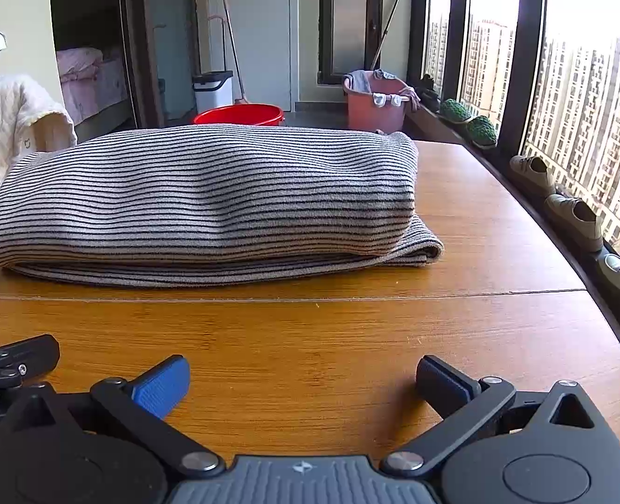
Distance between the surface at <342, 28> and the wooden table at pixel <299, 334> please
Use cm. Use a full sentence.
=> Between the surface at <342, 28> and the wooden table at pixel <299, 334>, the distance is 252.2 cm.
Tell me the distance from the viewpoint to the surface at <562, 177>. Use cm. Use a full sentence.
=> The range from the camera to the surface at <562, 177> is 92.2 cm.
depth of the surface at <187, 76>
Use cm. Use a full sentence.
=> By my estimate, the surface at <187, 76> is 213.1 cm from the camera.
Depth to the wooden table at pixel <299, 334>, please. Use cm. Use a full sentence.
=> Looking through the camera, the wooden table at pixel <299, 334> is about 17.0 cm away.
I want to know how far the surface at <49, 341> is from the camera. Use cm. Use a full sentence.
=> From the viewpoint of this photo, the surface at <49, 341> is 13.8 cm away.
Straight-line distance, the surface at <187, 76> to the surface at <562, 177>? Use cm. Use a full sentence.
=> Taking depth into account, the surface at <187, 76> and the surface at <562, 177> are 230.1 cm apart.
